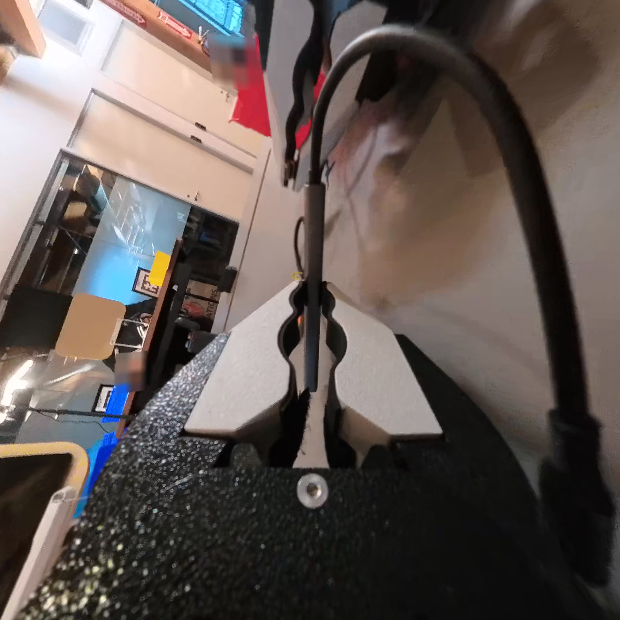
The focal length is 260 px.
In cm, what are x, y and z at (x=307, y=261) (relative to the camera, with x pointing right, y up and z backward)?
(-0.1, 2.4, -12.8)

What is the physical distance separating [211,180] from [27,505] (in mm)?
4502

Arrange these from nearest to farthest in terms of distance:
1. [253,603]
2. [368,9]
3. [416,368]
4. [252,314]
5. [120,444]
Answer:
[253,603] → [120,444] → [416,368] → [252,314] → [368,9]

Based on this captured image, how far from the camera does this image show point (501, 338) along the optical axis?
96 mm

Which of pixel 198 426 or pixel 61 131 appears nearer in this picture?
pixel 198 426

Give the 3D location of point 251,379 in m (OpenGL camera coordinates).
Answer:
(-0.017, -0.021, -0.077)

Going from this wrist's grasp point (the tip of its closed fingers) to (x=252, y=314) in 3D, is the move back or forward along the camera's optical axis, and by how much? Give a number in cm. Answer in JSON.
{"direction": "back", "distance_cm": 4.6}

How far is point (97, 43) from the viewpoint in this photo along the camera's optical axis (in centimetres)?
341.7

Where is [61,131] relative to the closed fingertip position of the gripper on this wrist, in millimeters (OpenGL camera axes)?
(-3023, 2149, -3009)

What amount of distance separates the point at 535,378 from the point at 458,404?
0.116 ft

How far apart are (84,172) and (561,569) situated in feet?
15.485

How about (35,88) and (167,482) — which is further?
(35,88)

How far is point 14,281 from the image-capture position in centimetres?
290.7

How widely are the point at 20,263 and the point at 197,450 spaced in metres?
4.370

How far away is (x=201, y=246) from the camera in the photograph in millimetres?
3957

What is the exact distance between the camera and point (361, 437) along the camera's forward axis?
0.069m

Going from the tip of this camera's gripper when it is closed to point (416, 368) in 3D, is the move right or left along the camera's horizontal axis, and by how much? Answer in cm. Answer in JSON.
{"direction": "right", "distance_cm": 3.3}

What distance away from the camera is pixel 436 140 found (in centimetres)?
15.1

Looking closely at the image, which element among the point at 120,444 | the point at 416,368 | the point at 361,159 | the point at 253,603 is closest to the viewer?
the point at 253,603

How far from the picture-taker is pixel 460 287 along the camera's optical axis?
11.4 cm

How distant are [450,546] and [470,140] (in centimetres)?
16.1

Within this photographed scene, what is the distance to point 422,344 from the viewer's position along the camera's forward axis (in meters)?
0.123

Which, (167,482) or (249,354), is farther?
(249,354)

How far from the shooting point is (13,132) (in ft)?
9.679

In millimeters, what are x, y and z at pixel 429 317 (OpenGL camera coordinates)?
(57, -4, -124)

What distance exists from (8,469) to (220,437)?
0.528 m

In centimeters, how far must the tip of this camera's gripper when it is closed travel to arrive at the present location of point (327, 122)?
10.2
